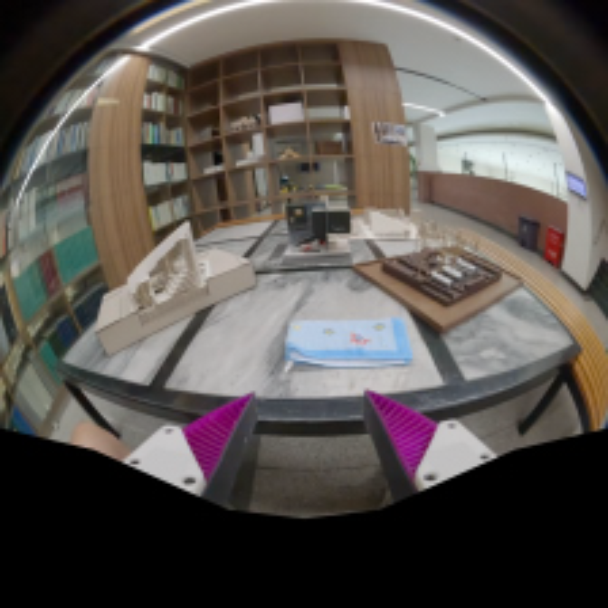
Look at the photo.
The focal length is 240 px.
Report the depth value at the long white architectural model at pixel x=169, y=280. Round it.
26 in
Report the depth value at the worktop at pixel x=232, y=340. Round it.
21 in
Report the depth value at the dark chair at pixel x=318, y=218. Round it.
36 in
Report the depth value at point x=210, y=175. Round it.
107 in
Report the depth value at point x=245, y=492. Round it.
22 in
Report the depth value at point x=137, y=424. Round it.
32 in
